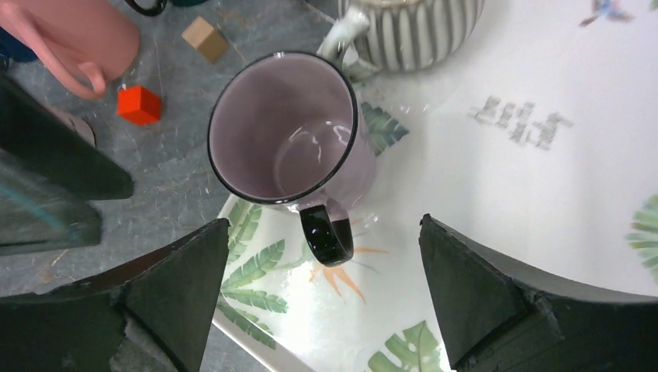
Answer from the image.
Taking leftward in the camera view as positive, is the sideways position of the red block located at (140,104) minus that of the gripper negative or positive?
positive
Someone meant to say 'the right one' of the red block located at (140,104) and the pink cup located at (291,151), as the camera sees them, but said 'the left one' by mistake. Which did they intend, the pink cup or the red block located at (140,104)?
the pink cup
